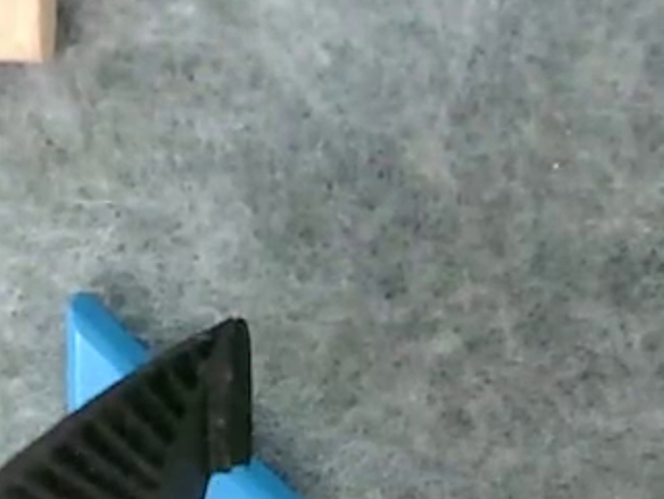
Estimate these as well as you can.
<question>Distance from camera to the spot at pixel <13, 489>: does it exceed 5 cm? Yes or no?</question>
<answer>Yes.</answer>
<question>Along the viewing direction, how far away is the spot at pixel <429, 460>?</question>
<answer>0.149 m.</answer>
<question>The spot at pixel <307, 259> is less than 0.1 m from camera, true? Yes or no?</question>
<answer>No.</answer>
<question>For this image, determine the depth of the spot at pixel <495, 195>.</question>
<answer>0.140 m.</answer>
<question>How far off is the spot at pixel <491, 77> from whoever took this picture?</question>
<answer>0.136 m.</answer>
